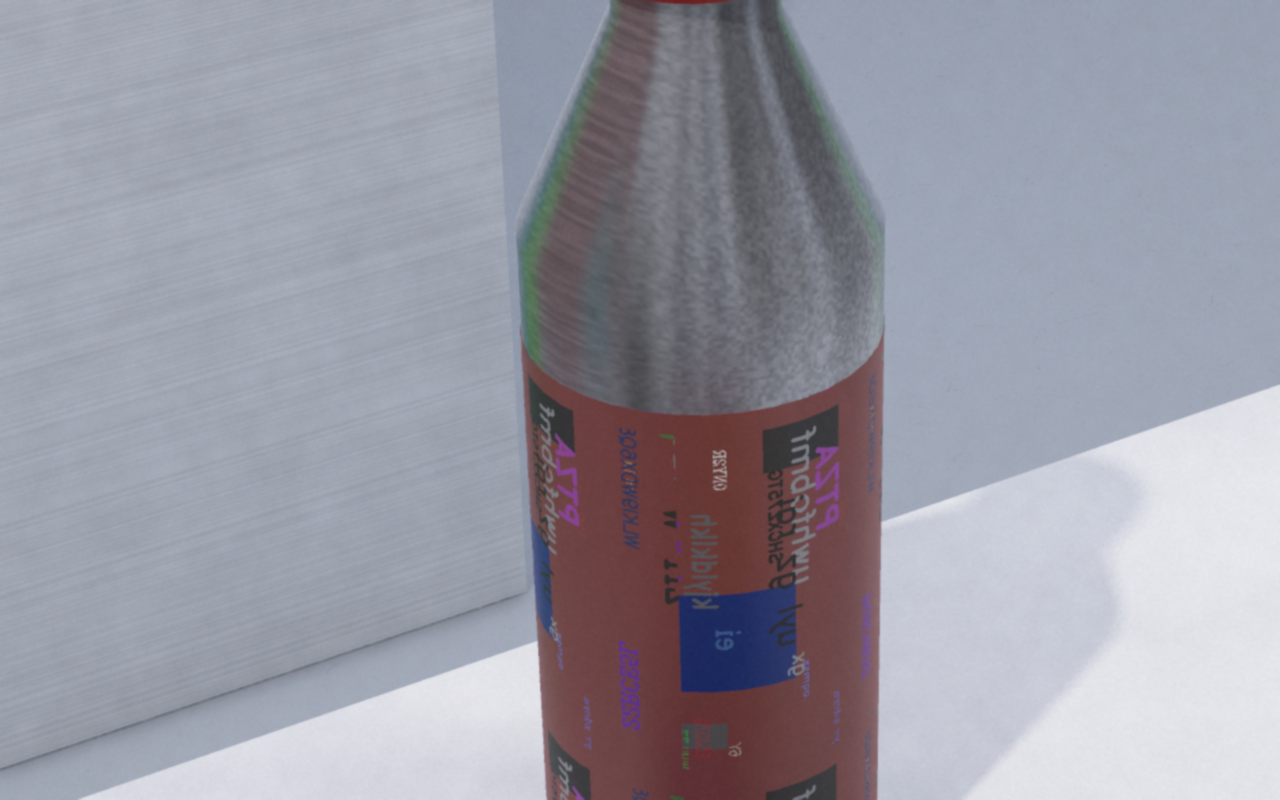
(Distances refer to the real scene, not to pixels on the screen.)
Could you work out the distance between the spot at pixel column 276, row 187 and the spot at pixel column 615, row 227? Around 1.221 m.
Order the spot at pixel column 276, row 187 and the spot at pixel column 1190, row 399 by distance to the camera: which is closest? Closer: the spot at pixel column 276, row 187
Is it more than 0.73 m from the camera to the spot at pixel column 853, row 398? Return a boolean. False
